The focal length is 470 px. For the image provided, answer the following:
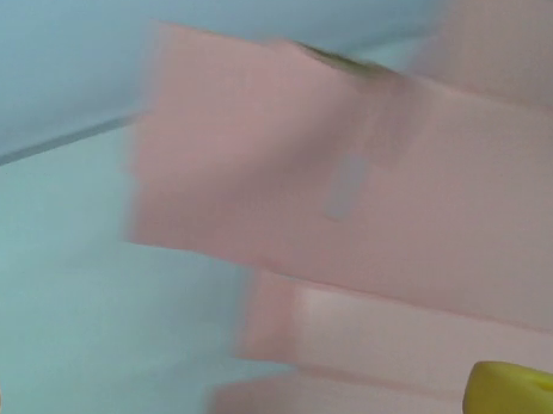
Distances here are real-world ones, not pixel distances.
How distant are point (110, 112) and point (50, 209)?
165mm

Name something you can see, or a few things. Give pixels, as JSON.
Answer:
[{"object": "blurred paper box", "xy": [391, 199]}]

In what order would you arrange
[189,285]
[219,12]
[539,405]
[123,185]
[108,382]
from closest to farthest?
[539,405], [108,382], [189,285], [123,185], [219,12]

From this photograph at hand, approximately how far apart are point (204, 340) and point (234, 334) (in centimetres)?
2.1

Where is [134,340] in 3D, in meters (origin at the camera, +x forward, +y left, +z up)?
(0.323, 0.101, -0.095)

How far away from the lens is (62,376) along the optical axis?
0.309 m

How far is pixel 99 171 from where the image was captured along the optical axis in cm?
45.4

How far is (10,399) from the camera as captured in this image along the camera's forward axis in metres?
0.300

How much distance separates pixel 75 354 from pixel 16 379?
4.4 cm

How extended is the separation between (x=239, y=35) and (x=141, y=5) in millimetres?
117

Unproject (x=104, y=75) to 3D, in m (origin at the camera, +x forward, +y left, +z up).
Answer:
(0.513, 0.194, 0.148)

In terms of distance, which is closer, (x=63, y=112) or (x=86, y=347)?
(x=86, y=347)

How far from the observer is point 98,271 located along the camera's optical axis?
369 millimetres

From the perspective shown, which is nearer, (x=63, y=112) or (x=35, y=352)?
(x=35, y=352)

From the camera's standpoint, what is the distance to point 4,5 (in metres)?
0.425

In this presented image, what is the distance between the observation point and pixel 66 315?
0.342m

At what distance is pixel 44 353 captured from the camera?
0.322 m

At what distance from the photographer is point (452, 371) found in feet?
0.910
